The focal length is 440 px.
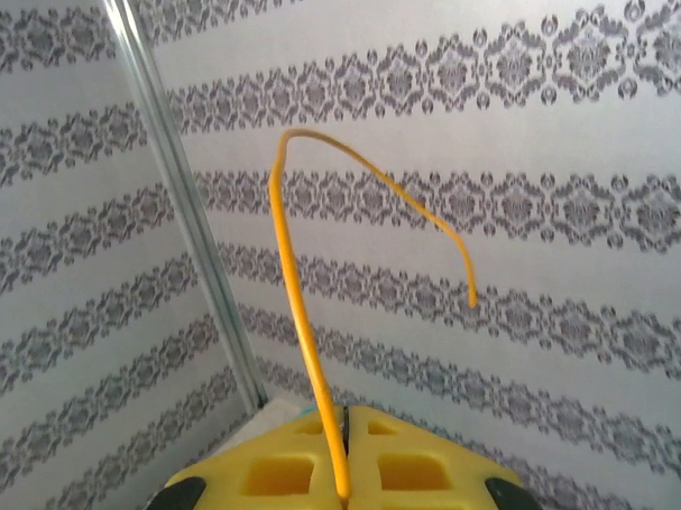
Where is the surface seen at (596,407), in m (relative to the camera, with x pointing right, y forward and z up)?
(0.289, 0.488, -0.172)

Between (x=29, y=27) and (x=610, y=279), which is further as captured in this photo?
(x=29, y=27)

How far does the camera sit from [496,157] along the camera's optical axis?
1.440ft

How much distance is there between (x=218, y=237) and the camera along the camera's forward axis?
816mm

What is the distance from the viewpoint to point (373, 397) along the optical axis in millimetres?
745

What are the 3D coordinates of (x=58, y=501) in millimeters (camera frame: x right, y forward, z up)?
(-453, 700, -397)

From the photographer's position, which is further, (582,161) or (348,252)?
(348,252)

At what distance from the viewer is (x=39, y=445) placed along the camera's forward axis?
0.669 meters

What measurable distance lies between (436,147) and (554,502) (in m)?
0.506

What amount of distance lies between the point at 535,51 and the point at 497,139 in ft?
0.273

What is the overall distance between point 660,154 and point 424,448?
39.2 cm

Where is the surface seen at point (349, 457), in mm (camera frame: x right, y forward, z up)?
(1, 72, -33)

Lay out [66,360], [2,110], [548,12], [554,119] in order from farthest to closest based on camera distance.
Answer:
[66,360]
[2,110]
[554,119]
[548,12]

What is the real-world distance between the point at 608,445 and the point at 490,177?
34.2cm

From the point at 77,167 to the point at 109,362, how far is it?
0.321 meters

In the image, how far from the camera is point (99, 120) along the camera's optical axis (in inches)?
26.59

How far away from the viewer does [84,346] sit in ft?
2.304

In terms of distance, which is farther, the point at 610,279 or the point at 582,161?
the point at 610,279

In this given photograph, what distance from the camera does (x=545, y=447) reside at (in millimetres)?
559

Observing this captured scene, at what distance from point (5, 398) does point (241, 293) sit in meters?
0.392

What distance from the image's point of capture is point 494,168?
0.445 metres

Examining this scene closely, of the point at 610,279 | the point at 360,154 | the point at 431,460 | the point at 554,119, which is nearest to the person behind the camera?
the point at 431,460

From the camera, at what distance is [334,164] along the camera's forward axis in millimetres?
572
